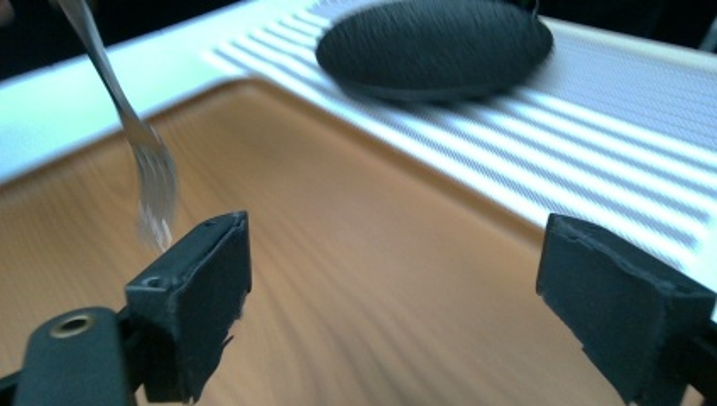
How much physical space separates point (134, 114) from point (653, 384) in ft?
1.228

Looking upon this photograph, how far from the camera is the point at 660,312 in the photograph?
6.2cm

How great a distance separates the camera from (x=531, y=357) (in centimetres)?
15.4

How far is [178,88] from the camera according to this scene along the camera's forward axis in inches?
13.98

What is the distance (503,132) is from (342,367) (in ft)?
0.644

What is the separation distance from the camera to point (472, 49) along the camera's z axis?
0.333m

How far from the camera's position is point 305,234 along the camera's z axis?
211 millimetres

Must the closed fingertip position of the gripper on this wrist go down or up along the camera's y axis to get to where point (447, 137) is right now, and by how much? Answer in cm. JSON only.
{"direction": "up", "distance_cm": 5.6}

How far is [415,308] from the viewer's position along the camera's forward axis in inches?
6.85

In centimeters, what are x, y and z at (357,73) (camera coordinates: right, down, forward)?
(0.1, -11.2, 31.6)

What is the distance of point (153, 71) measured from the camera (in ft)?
1.273

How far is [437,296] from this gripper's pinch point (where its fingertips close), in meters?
0.080

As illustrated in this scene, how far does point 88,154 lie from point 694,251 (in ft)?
1.295

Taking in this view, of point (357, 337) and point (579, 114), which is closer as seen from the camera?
point (357, 337)

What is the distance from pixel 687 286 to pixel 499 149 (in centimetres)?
20.1

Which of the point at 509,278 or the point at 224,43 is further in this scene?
the point at 224,43

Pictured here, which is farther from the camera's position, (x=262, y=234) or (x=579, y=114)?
(x=579, y=114)

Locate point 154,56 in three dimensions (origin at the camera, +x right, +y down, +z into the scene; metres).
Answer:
(-0.230, -0.168, 0.415)

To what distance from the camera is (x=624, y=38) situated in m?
0.353

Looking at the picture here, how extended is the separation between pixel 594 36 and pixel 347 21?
0.248 m

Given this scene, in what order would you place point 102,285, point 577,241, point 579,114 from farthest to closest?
point 579,114 > point 102,285 > point 577,241

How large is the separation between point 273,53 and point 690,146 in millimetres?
365

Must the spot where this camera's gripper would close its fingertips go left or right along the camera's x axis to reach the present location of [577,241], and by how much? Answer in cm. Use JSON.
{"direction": "right", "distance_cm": 4.1}

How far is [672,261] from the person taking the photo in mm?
182

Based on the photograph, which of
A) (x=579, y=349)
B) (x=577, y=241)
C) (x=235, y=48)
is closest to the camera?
(x=577, y=241)

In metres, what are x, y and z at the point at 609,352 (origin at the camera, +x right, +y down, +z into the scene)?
(0.051, 0.030, 0.074)

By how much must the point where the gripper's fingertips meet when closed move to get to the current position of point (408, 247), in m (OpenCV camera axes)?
(0.019, 0.015, 0.086)
